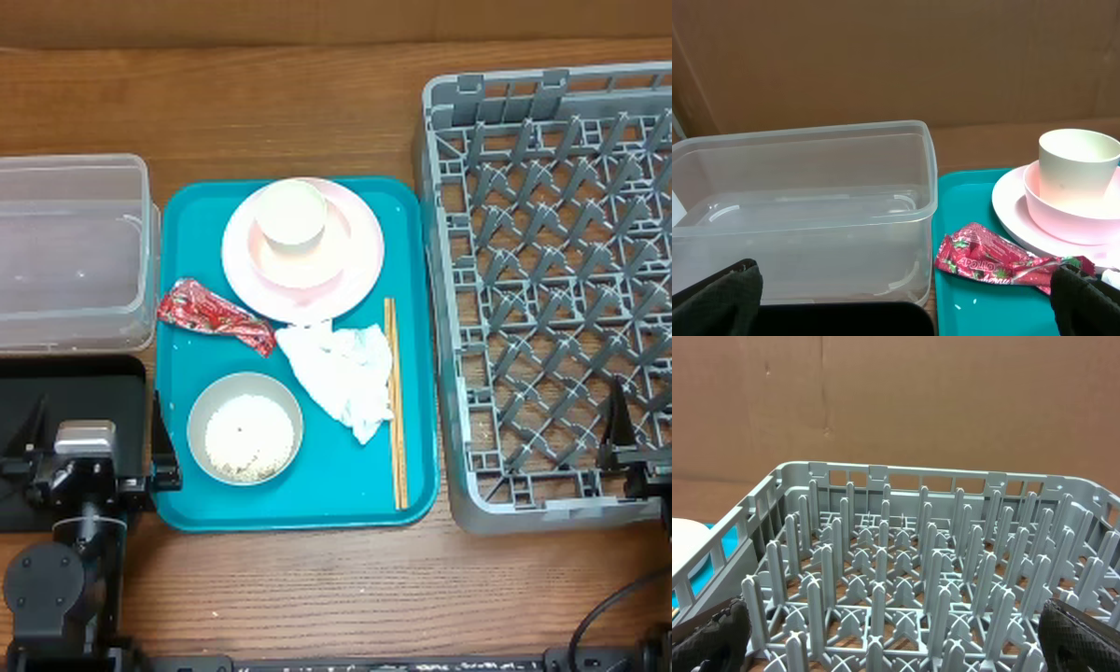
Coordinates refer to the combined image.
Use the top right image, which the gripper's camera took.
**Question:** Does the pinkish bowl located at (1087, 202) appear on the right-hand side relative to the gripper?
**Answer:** yes

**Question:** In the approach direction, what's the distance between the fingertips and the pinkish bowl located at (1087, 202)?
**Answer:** approx. 18.6 cm

